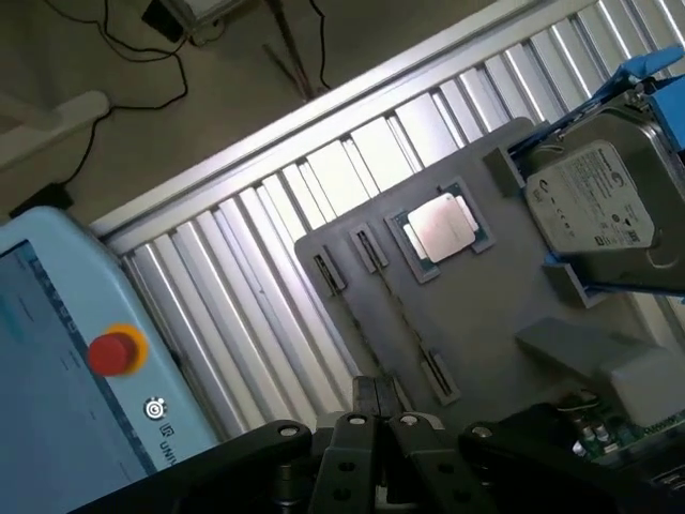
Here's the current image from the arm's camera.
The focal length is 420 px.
Depth ordering question: the red stop button @ (116, 352) in front of the slatted table @ (257, 245) relative to the camera?
yes
Looking at this photo, is the hard drive @ (594, 209) farther from the camera than the processor chip @ (439, 224)?
no
What distance separates point (415, 241) from the camera?
The depth is 31.4 cm.
Determine whether point (294, 429) is positioned at a distance of less than 4 cm from the camera.
no
How much extra depth does point (125, 399) have over point (253, 454)?
Depth difference is 21.5 cm.
If I'm looking through this camera, how far away is point (105, 434)?
31.3 cm, roughly.
